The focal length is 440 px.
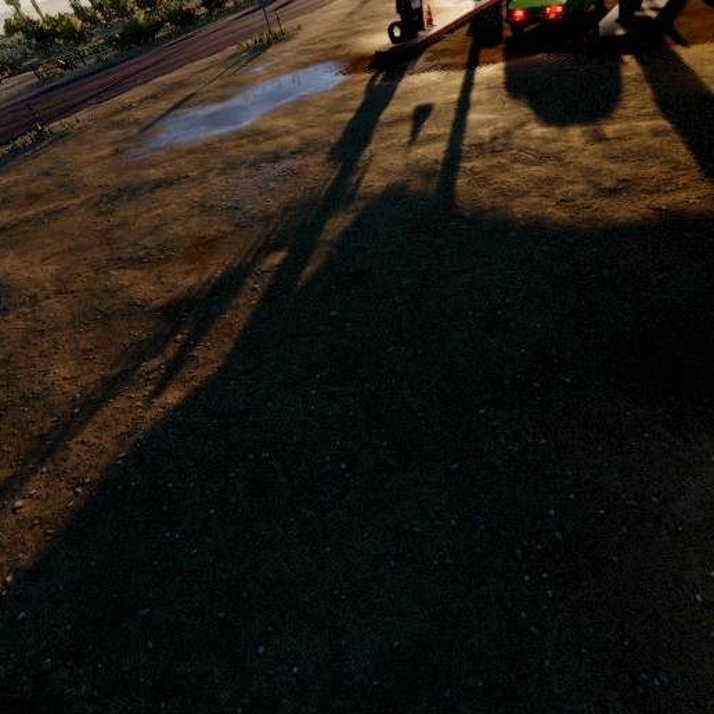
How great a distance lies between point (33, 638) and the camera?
13.3 feet

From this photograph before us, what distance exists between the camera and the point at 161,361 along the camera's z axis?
6.18 meters

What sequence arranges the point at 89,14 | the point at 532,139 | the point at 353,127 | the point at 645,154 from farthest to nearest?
the point at 89,14 > the point at 353,127 > the point at 532,139 > the point at 645,154

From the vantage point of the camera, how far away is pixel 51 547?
4614mm

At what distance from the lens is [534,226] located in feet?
21.1

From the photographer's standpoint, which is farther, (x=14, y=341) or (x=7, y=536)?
(x=14, y=341)

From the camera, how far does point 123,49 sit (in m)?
27.7

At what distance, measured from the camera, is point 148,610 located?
3.99 m

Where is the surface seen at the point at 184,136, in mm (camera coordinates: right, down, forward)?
(-5116, -6620, 13025)

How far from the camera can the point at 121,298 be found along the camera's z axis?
7.48 m

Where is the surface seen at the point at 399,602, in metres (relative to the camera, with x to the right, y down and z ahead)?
(0.33, 1.87, 3.52)

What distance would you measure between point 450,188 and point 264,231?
3.45 m

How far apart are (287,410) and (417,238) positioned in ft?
11.5

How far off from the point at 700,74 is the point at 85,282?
1305 cm

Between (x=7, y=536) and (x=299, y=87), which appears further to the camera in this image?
(x=299, y=87)

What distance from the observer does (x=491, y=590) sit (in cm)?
341

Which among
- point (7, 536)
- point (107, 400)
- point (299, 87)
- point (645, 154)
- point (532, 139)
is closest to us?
point (7, 536)

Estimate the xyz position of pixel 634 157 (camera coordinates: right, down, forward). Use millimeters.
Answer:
(4669, -3374, 7066)

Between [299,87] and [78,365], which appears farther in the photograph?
[299,87]

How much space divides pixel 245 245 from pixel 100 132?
1136 centimetres

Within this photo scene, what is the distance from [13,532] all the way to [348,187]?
282 inches

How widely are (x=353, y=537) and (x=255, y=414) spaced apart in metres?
1.88

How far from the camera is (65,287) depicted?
320 inches
